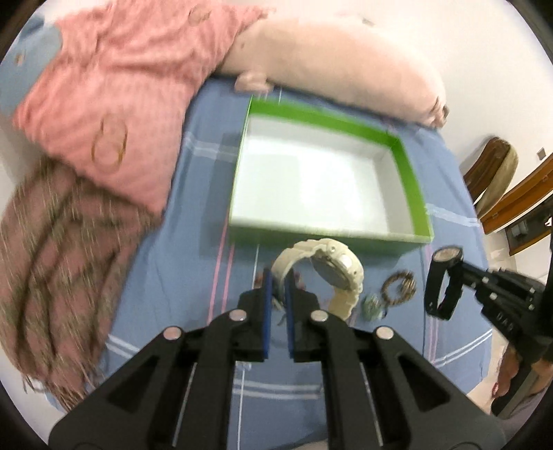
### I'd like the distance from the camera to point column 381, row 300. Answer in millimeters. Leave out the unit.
282

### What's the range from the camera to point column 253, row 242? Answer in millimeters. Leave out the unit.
275

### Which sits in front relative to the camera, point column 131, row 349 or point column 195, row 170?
point column 131, row 349

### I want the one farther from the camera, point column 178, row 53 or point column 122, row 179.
point column 178, row 53

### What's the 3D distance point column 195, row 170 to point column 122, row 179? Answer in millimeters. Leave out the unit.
130

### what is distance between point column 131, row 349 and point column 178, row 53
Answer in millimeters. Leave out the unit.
453

